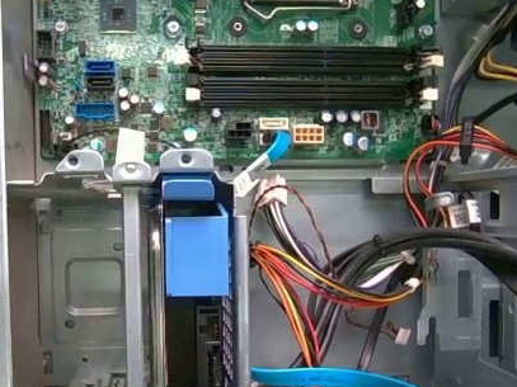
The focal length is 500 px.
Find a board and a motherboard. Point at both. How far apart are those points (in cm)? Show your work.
Board: at (76, 18), depth ≈ 30.2 cm
Motherboard: at (215, 34), depth ≈ 30.8 cm
Gap across the image ≈ 8.4 cm
Depth gap = 30.8 − 30.2 = 0.6 cm
Total distance = √(gap across the image² + depth gap²) = √(8.4² + 0.6²) = 8.4 cm
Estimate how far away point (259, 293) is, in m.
0.33
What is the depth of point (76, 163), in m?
0.16
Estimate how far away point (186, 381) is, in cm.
17.3
